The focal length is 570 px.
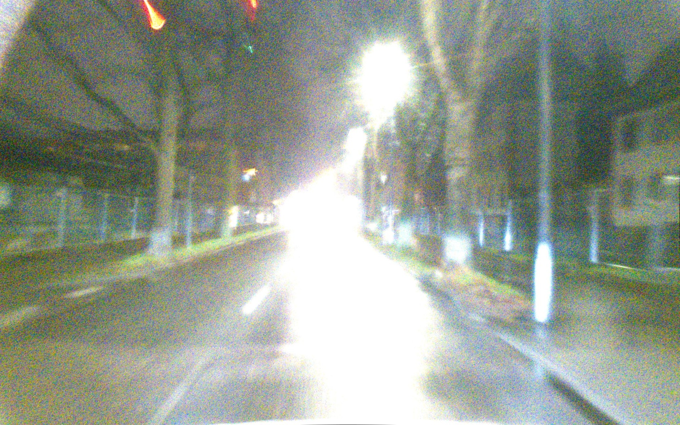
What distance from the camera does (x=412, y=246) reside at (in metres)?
23.2

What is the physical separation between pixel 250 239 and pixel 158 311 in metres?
24.9

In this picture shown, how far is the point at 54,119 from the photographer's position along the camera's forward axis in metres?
36.0

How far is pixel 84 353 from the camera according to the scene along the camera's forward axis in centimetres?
610

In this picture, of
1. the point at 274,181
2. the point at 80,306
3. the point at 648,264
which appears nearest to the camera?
the point at 80,306

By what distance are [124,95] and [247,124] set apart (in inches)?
981

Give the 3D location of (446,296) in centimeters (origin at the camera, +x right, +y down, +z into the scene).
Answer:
(190, 157, 1082)

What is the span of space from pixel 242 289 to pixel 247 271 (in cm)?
419

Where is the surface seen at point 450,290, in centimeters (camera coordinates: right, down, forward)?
(204, 150, 1114)

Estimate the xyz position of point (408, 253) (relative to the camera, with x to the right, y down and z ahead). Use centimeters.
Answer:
(225, 151, 2030)

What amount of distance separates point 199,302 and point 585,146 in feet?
99.7

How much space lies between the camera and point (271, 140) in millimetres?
55305

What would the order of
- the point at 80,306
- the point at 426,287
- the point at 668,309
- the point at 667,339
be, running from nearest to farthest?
the point at 667,339 → the point at 668,309 → the point at 80,306 → the point at 426,287

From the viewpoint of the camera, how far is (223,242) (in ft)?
87.8

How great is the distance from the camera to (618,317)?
27.3 ft

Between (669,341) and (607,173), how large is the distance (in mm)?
29226

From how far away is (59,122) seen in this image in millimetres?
36583

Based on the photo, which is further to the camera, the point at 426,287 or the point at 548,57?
the point at 426,287

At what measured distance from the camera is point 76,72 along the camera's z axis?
1718 cm

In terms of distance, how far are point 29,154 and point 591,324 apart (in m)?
33.9

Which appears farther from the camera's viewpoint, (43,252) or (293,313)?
(43,252)

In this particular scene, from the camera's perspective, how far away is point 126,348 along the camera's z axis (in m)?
6.32
